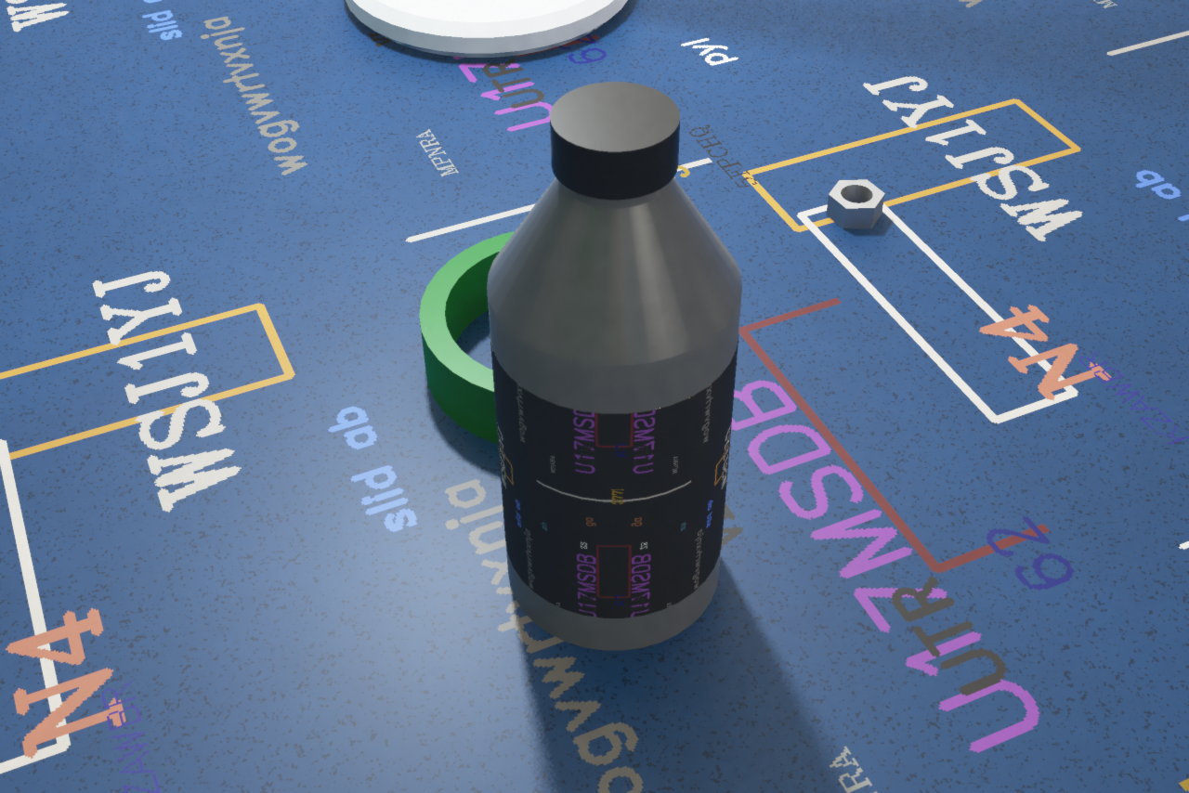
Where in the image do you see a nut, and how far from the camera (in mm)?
[855,204], 557 mm

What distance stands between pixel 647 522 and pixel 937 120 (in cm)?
31.7

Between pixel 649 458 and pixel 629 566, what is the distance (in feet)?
0.14

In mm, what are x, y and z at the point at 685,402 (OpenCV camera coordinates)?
(22, 1, 353)

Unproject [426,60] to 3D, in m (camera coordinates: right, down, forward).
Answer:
(-0.077, -0.155, 0.660)

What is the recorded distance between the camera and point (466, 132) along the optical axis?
0.61 meters

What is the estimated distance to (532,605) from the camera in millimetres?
416

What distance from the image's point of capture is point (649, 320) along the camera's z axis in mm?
337

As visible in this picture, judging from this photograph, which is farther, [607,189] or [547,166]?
[547,166]

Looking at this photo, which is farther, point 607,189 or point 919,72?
point 919,72

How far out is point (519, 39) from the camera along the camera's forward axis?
2.138 feet

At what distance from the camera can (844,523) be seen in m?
0.45

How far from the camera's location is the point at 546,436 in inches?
14.22

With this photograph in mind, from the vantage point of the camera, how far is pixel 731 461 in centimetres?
46.9

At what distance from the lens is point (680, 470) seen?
1.211 ft

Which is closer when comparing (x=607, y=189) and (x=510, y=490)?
(x=607, y=189)

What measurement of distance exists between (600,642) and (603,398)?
0.10m

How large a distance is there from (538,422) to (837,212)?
243 mm
